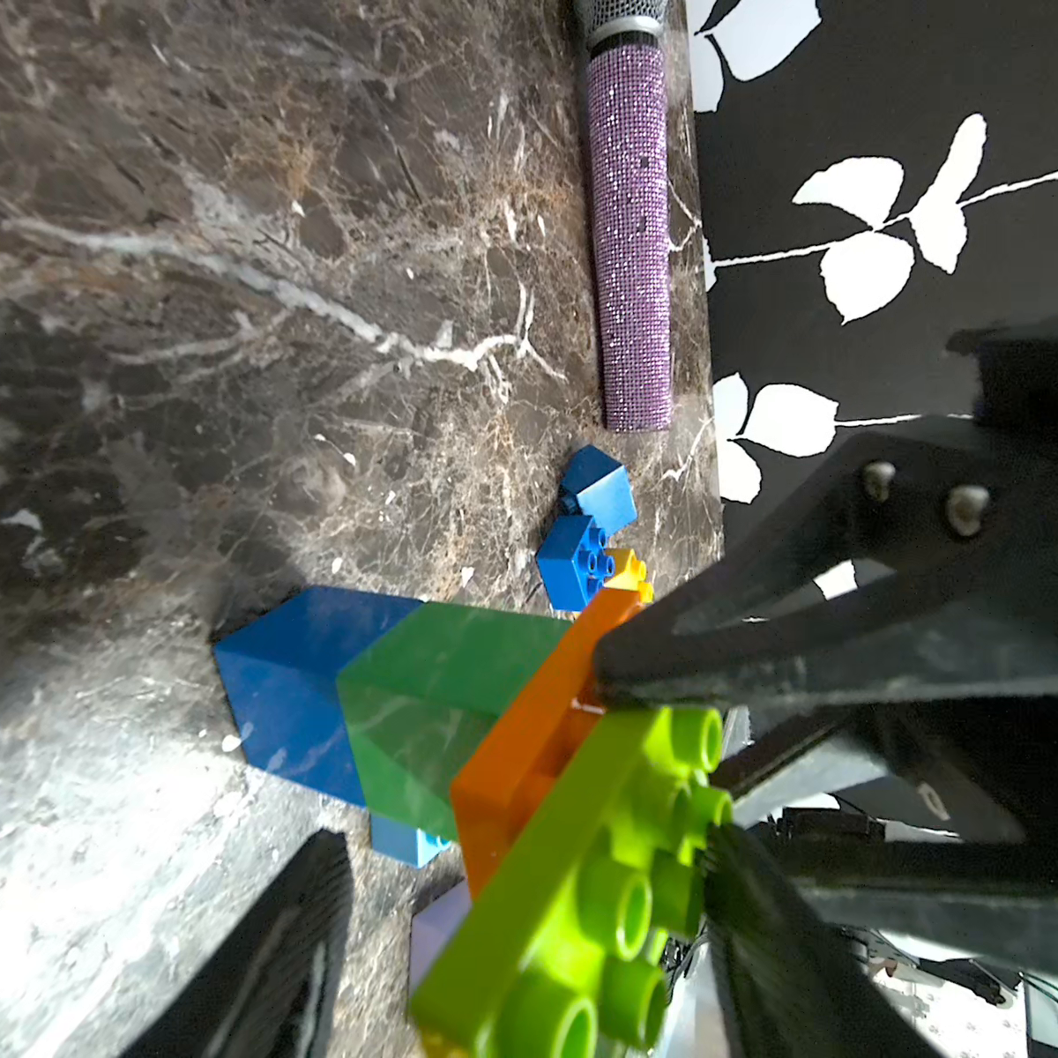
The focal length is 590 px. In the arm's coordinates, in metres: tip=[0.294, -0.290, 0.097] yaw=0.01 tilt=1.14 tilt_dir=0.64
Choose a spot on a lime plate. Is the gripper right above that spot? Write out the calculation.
Lime plate: at (564, 899)
Spot straight below the gripper: (205, 768)
Error right in the picture: about -0.023 m (measured in the arm's xy plane; from this camera angle, the point appears right of the landing spot)
Error up in the picture: about 0.007 m (measured in the arm's xy plane; from this camera angle, the point appears below the landing spot)
Picture right, in the arm's axes = (cos(yaw), sin(yaw)) = (cos(0.01), sin(0.01)) = (1.000, 0.010)
Picture up, in the arm's axes = (-sin(yaw), cos(yaw)) = (-0.010, 1.000)
Move = error right * picture right + error up * picture up = -0.023 * (1.000, 0.010) + 0.007 * (-0.010, 1.000) = (-0.023, 0.007) m
New position = tip + move = (0.294, -0.290) + (-0.023, 0.007) = (0.271, -0.283) m
Length of the move = sqrt((-0.023)^2 + 0.007^2) = 0.024 m
Lined up (within 0.02 m)? 0.024 >= 0.02, so no
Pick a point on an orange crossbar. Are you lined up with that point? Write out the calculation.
Orange crossbar: at (523, 759)
Spot straight below the gripper: (205, 768)
Error right in the picture: about -0.009 m (measured in the arm's xy plane; from this camera angle, the point appears right of the landing spot)
Error up in the picture: about 0.016 m
Picture right, in the arm's axes = (cos(yaw), sin(yaw)) = (cos(0.01), sin(0.01)) = (1.000, 0.010)
Picture up, in the arm's axes = (-sin(yaw), cos(yaw)) = (-0.010, 1.000)
Move = error right * picture right + error up * picture up = -0.009 * (1.000, 0.010) + 0.016 * (-0.010, 1.000) = (-0.009, 0.016) m
New position = tip + move = (0.294, -0.290) + (-0.009, 0.016) = (0.285, -0.274) m
Length of the move = sqrt((-0.009)^2 + 0.016^2) = 0.018 m
Lined up (within 0.02 m)? 0.018 < 0.02, so yes
